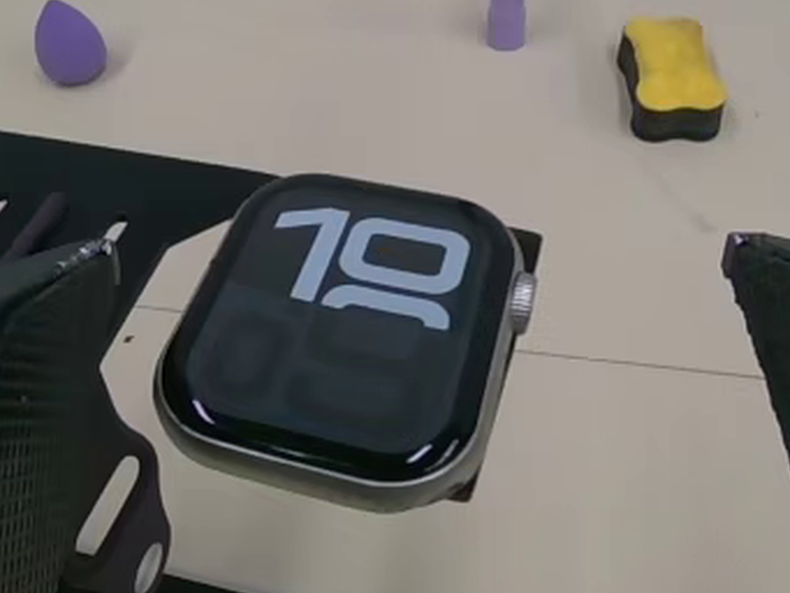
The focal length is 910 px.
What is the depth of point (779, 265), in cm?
9.3
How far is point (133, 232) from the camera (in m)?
0.130
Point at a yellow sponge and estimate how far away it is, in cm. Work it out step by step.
Pixel: (673, 72)
Edges: (624, 79), (721, 79)
Size in pixels = 721 - 624 = 97 px
Physical size ~ 4.0 cm
Depth = focal length * physical size / size in pixels = 910 * 4.0 / 97 = 37.5 cm
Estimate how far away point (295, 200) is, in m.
0.117
